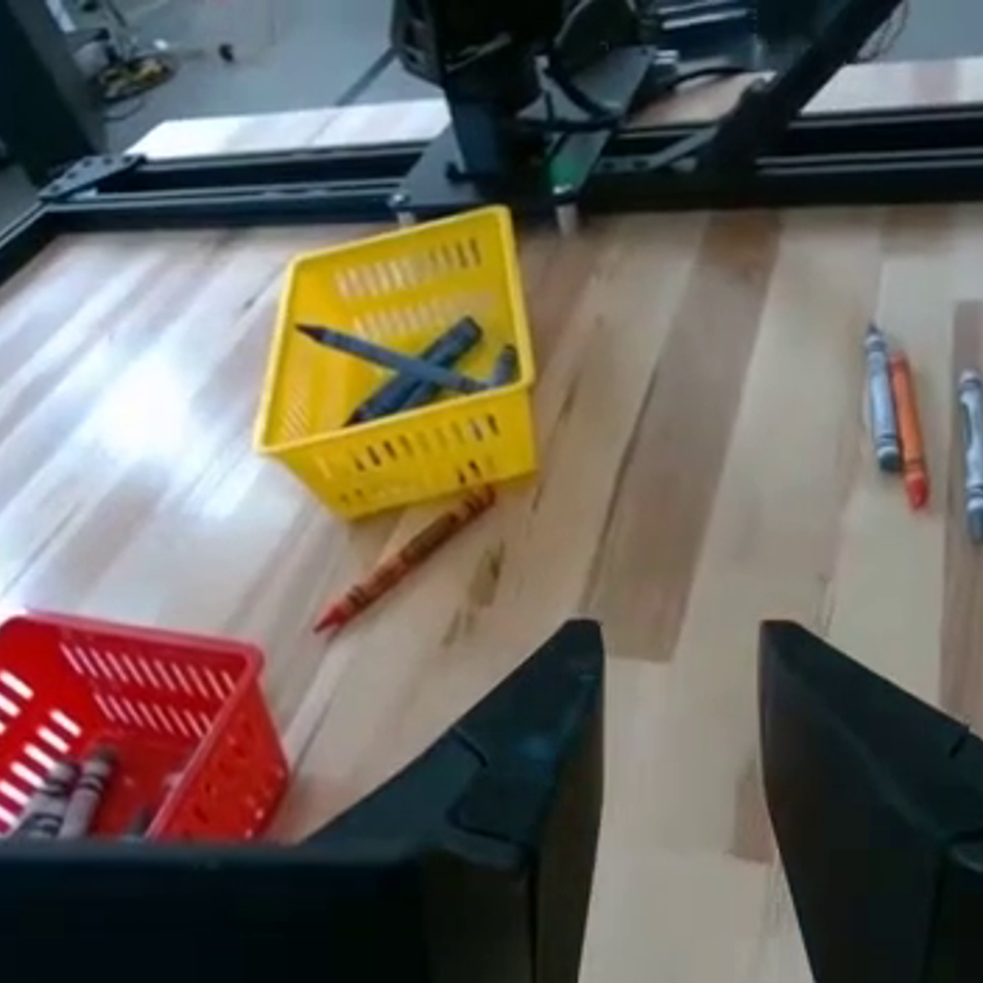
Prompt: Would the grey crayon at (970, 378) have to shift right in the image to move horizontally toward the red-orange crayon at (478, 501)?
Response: no

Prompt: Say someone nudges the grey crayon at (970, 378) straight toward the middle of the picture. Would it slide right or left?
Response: left

